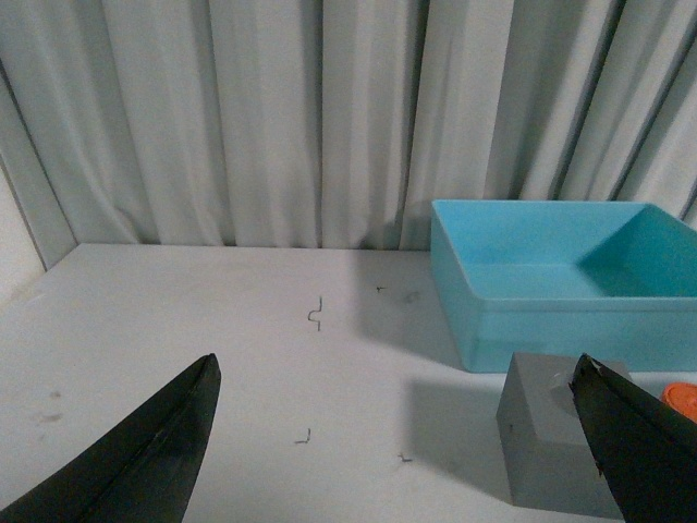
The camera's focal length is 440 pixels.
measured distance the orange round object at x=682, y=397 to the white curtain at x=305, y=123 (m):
0.487
